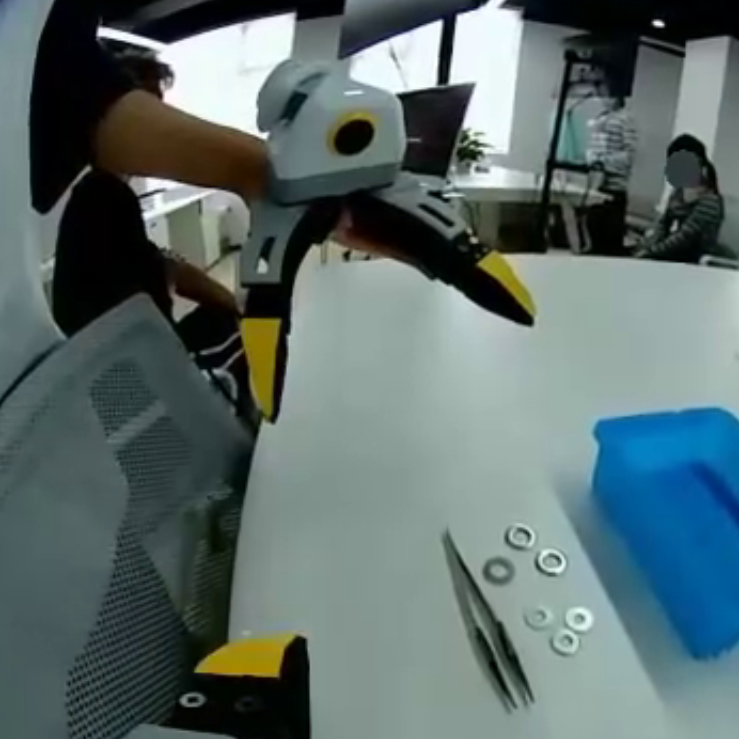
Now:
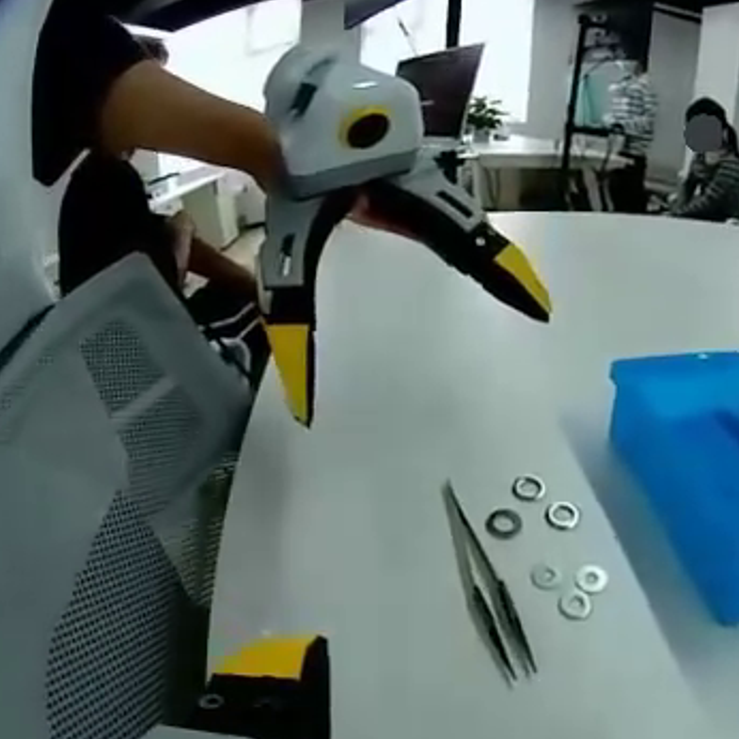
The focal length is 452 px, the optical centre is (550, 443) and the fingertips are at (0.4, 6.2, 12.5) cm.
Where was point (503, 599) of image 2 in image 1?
[502, 638]
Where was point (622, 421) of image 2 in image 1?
[604, 475]
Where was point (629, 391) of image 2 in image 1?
[611, 448]
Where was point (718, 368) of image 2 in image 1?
[693, 424]
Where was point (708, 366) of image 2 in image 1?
[683, 422]
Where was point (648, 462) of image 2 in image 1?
[628, 512]
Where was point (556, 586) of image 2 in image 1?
[547, 626]
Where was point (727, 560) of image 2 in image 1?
[700, 601]
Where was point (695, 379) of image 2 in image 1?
[672, 434]
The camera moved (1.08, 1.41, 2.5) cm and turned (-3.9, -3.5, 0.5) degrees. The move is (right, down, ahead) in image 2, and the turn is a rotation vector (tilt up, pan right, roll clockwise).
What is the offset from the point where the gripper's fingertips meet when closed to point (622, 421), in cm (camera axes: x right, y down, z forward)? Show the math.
In image 1: (604, 475)
Lens distortion: small
Without the rotation = (604, 475) rotated by (3.9, 3.5, -0.5) degrees = (632, 444)
Shift in y = 444 − 421 = 23 px
Pixels from centre = 444 − 443 = 1 px
Depth = (focal length × move down − pixels from centre × move ahead) ÷ shift = (452 × 1.41 − 1 × 2.5) ÷ 23 = (637.32 − 2.5) ÷ 23 = 634.82 ÷ 23 = 27.6 cm
Right of the camera = (x − centre x) × depth ÷ focal length = (622 − 550) × 27.6 ÷ 452 = 4.4 cm
Down from the camera = (y − centre y) × depth ÷ focal length = (421 − 443) × 27.6 ÷ 452 = -1.3 cm
Offset = (right, down, depth) − fingertips = (4.4, -1.3, 27.6) − (0.4, 6.2, 12.5) = (4.0, -7.5, 15.1) cm
Would the fingertips close on that exact spot? no
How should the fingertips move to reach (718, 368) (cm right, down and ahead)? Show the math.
In image 1: (693, 424)
Lens distortion: too large to triangulate
Estimated depth ≈ 30.1 cm
Right of the camera ≈ 11.9 cm
Down from the camera ≈ -5.3 cm
Offset = (right, down, depth) − fingertips = (11.9, -5.3, 30.1) − (0.4, 6.2, 12.5) = (11.5, -11.5, 17.6) cm
Would the fingertips close on that exact spot? no
